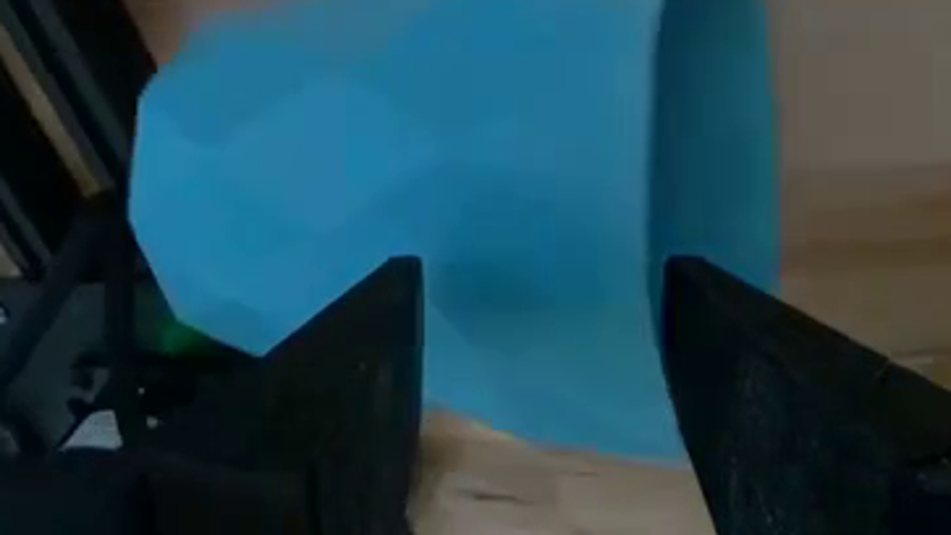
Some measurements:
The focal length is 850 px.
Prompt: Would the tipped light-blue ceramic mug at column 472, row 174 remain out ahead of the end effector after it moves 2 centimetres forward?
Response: no

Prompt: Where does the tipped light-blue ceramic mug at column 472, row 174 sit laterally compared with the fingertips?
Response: 1.1 centimetres left to line up with the tipped light-blue ceramic mug at column 472, row 174.

